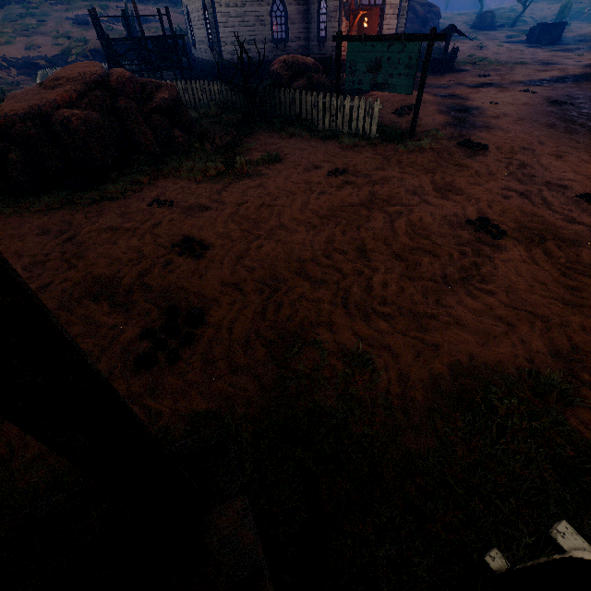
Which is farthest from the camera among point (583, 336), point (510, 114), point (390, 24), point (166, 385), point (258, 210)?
point (390, 24)

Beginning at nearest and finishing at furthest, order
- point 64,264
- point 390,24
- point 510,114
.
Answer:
point 64,264, point 510,114, point 390,24

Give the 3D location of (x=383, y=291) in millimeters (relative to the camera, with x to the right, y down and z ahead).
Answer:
(1119, -53, 3750)

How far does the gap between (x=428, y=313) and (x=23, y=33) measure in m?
42.7

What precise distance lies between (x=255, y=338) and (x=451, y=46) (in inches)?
1524

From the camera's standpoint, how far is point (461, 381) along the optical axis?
279cm

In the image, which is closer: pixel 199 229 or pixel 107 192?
pixel 199 229

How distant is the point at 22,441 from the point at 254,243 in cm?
344

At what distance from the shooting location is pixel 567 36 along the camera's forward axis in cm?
3550

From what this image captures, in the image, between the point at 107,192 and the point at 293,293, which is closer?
the point at 293,293

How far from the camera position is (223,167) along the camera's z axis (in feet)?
23.8

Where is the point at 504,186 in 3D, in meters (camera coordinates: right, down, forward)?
(4.21, -2.19, 5.95)

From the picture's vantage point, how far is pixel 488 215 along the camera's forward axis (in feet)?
16.7

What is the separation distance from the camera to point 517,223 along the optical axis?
4895 mm

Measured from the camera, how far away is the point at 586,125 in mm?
8961

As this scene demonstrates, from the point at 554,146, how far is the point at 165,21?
4383 centimetres

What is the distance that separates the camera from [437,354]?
3031 millimetres

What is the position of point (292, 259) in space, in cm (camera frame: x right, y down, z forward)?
(-5, -54, 439)

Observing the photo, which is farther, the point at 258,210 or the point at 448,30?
the point at 448,30

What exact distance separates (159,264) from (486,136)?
31.2ft

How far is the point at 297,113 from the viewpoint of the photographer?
390 inches

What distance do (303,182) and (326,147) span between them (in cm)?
250

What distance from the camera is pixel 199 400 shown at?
2.75 metres
